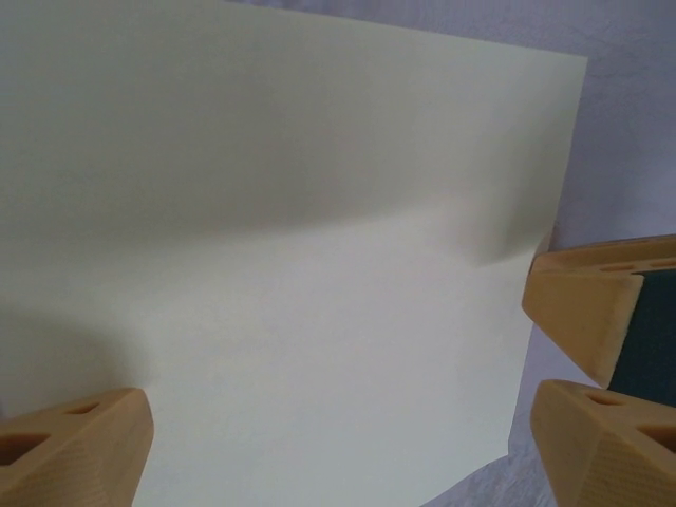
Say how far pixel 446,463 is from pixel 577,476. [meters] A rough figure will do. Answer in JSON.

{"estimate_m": 0.13}

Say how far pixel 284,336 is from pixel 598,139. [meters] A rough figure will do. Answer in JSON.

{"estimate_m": 0.16}

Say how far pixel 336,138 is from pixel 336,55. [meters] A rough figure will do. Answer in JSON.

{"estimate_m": 0.02}

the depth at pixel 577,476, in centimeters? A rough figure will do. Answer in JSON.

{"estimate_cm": 8}

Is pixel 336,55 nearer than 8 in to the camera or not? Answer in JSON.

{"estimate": true}

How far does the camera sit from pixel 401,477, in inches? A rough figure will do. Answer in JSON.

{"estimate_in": 7}

